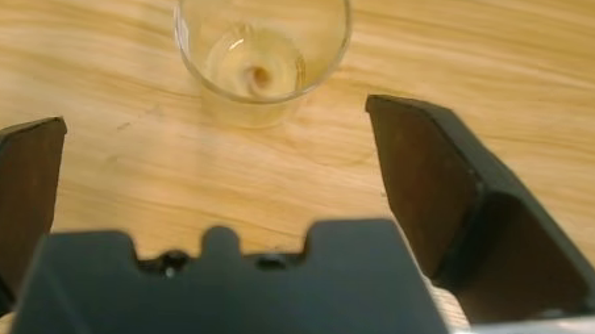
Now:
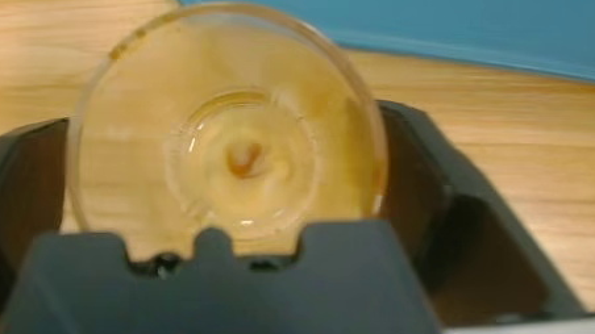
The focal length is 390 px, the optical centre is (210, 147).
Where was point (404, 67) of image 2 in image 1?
out of view
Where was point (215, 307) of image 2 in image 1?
on the gripper
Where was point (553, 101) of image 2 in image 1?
out of view
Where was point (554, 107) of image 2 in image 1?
out of view
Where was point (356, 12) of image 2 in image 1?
out of view
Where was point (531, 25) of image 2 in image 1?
out of view
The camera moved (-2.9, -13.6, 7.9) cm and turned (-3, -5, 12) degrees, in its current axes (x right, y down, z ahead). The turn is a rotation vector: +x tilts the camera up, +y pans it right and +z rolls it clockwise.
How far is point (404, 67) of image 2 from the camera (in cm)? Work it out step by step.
Same point in image 1: out of view, so can't triangulate
Depth ~ 15.9 cm
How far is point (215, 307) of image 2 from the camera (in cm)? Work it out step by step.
Same point in image 1: it moves with the camera, so can't triangulate
Depth ~ 4.7 cm
